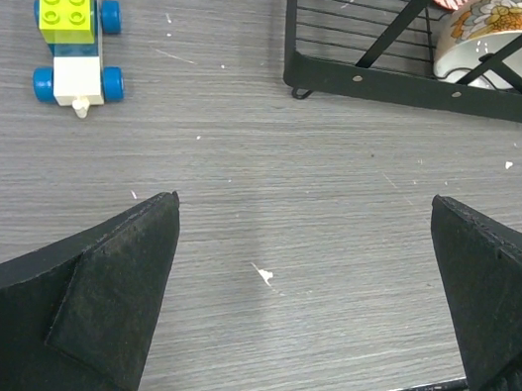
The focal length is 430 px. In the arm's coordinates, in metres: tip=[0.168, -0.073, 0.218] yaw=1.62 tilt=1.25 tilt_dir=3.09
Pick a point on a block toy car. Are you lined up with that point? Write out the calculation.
Block toy car: pixel (81, 83)
Spot straight below the gripper: (228, 269)
Error right in the picture ≈ -0.123 m
Error up in the picture ≈ 0.129 m
Picture right, in the arm's axes = (cos(yaw), sin(yaw)) = (cos(1.62), sin(1.62)) = (-0.049, 0.999)
Picture up, in the arm's axes = (-sin(yaw), cos(yaw)) = (-0.999, -0.049)
Move = error right × picture right + error up × picture up = -0.123 × (-0.049, 0.999) + 0.129 × (-0.999, -0.049) = (-0.123, -0.129) m
New position = tip + move = (0.168, -0.073) + (-0.123, -0.129) = (0.045, -0.202) m
Length of the move = √((-0.123)² + (-0.129)²) = 0.178 m
Lined up (within 0.02 m)? 0.178 ≥ 0.02, so no
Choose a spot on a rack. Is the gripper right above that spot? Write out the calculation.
Rack: pixel (362, 17)
Spot straight below the gripper: (228, 269)
Error right in the picture ≈ 0.120 m
Error up in the picture ≈ 0.260 m
Picture right, in the arm's axes = (cos(yaw), sin(yaw)) = (cos(1.62), sin(1.62)) = (-0.049, 0.999)
Picture up, in the arm's axes = (-sin(yaw), cos(yaw)) = (-0.999, -0.049)
Move = error right × picture right + error up × picture up = 0.120 × (-0.049, 0.999) + 0.260 × (-0.999, -0.049) = (-0.266, 0.107) m
New position = tip + move = (0.168, -0.073) + (-0.266, 0.107) = (-0.098, 0.034) m
Length of the move = √((-0.266)² + 0.107²) = 0.287 m
Lined up (within 0.02 m)? 0.287 ≥ 0.02, so no
